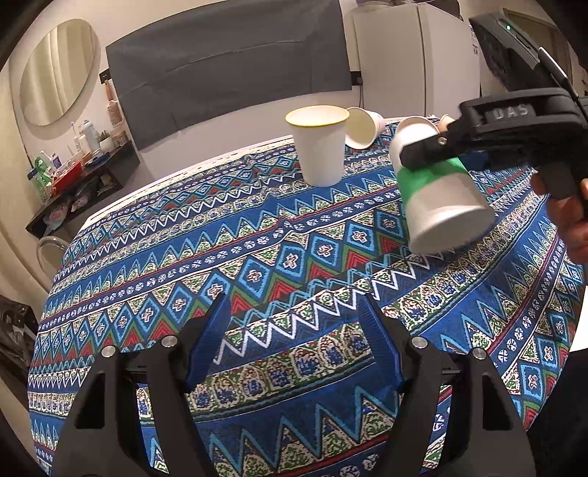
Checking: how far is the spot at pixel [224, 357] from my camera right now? 0.137m
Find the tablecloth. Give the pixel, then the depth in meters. [257, 257], 0.205m
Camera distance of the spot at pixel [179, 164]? 0.976m
